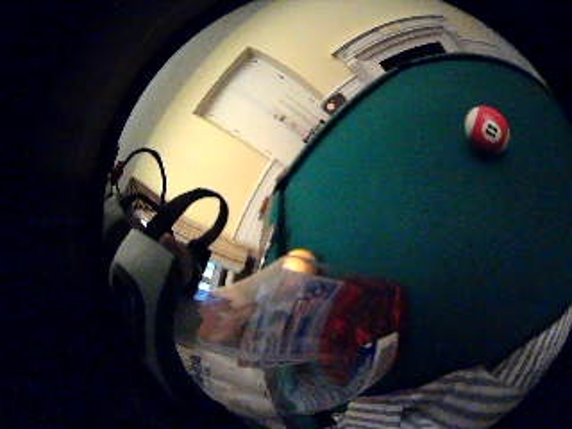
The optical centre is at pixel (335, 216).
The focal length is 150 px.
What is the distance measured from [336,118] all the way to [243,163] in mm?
2617

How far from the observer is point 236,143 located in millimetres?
2324

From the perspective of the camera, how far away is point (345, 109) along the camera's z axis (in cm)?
64.2

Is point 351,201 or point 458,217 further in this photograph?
point 351,201

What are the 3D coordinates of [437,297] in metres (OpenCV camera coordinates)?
(0.092, 0.073, 0.098)

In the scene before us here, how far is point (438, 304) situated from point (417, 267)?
0.045 meters

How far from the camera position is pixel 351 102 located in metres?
0.621

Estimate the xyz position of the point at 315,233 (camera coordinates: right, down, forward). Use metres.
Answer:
(-0.042, 0.036, 0.309)

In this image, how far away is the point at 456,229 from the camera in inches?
4.41

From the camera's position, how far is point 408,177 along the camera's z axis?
0.191 meters

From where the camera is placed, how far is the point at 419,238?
14.2 centimetres

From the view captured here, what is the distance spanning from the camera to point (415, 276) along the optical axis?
125 millimetres

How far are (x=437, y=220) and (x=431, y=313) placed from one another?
9.5 cm

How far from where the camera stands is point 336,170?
0.381 metres

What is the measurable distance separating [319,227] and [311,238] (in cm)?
2.8

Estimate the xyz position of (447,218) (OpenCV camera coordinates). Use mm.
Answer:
(118, 3, 124)

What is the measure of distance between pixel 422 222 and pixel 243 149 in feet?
10.815

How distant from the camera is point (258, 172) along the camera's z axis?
259.0 centimetres

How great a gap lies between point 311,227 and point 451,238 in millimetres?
276
